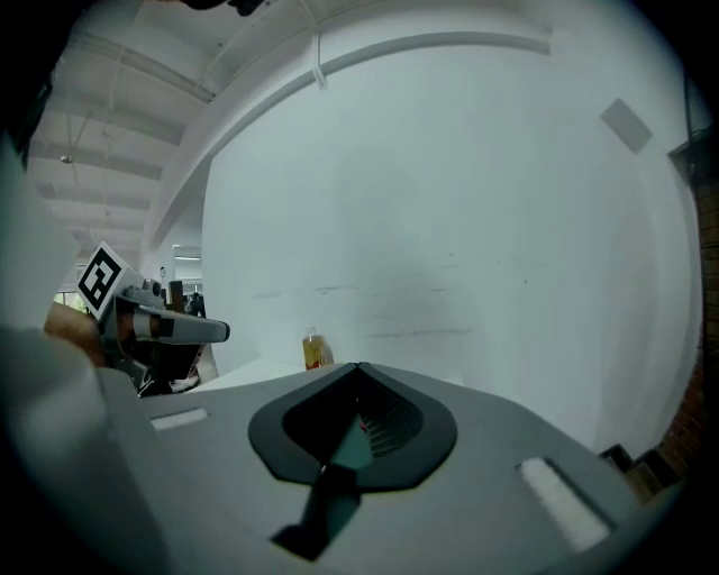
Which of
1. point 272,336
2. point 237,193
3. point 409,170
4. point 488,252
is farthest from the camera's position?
point 237,193

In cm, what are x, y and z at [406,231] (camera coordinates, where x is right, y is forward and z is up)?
(12.4, 44.5, 14.2)

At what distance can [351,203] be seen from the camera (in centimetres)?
49.7

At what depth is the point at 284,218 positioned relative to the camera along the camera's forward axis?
59.1 centimetres

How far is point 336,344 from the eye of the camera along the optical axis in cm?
53.2

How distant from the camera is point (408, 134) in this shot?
421 mm

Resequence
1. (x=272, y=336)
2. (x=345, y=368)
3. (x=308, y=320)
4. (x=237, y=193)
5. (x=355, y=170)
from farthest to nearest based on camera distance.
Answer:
(x=237, y=193) → (x=272, y=336) → (x=308, y=320) → (x=355, y=170) → (x=345, y=368)

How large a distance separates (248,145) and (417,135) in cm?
92.3

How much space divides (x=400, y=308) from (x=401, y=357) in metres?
0.146

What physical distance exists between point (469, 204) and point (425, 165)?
0.169 m

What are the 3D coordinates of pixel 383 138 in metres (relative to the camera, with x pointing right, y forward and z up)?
(0.074, 0.449, 0.471)

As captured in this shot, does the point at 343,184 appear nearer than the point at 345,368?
No

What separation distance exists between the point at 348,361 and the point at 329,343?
8.6 cm

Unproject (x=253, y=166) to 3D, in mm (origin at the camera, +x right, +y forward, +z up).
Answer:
(-543, 672, 592)

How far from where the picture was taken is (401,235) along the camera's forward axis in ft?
1.475

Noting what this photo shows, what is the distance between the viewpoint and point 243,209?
693mm

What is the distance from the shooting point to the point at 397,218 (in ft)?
1.481

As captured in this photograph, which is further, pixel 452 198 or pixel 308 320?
pixel 308 320

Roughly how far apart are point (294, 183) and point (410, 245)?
0.495 m

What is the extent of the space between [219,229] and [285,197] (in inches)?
21.76

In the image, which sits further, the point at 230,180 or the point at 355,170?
the point at 230,180

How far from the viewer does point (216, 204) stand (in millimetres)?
809

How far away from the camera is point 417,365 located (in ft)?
1.457
